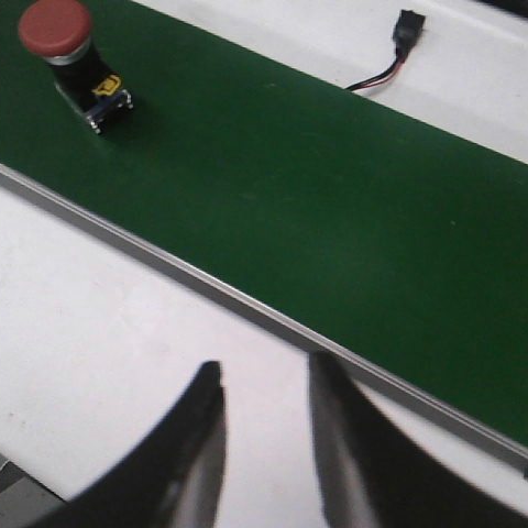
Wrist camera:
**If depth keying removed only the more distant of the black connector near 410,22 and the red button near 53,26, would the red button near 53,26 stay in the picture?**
yes

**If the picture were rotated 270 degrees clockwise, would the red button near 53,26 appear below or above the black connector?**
below

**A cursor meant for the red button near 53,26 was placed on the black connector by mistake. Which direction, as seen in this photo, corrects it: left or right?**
left

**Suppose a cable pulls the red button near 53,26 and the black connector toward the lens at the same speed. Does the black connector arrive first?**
no

